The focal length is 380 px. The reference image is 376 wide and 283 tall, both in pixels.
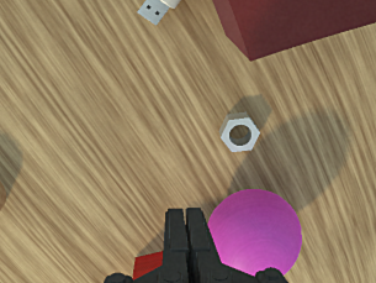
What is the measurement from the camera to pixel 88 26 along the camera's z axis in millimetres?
194

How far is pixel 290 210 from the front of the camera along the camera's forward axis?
0.203m

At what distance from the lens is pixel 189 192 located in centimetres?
23.5

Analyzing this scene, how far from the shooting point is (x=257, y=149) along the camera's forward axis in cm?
22.5

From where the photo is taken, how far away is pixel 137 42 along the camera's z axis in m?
0.199

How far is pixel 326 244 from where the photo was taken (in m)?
0.254
